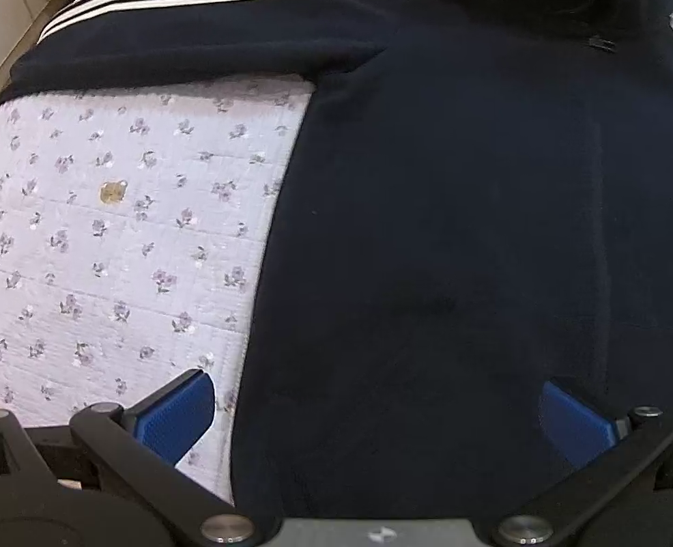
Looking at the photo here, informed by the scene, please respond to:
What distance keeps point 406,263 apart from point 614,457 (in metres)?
0.32

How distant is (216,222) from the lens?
401mm

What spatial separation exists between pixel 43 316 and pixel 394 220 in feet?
0.98

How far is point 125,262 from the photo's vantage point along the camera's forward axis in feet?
1.26

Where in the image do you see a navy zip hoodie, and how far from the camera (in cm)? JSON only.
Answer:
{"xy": [516, 195], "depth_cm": 41.7}

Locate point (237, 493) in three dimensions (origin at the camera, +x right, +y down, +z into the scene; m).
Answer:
(-0.068, 0.146, 0.312)

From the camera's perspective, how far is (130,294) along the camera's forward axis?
1.225 feet

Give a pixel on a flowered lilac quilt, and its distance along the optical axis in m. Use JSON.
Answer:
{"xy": [105, 236], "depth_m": 0.390}

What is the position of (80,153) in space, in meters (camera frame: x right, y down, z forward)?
(-0.241, -0.108, 0.422)

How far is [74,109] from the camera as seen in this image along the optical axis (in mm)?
441

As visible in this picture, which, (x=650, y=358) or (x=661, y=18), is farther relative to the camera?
(x=661, y=18)

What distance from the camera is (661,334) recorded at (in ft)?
1.21

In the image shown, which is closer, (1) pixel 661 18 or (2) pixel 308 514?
(2) pixel 308 514

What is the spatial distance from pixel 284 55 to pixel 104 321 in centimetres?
29.3

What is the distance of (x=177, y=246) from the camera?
1.283 ft

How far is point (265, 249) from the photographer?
0.39m

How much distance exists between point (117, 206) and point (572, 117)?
1.439 ft

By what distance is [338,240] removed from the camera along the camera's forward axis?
0.40 meters

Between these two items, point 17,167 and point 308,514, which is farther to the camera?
point 17,167
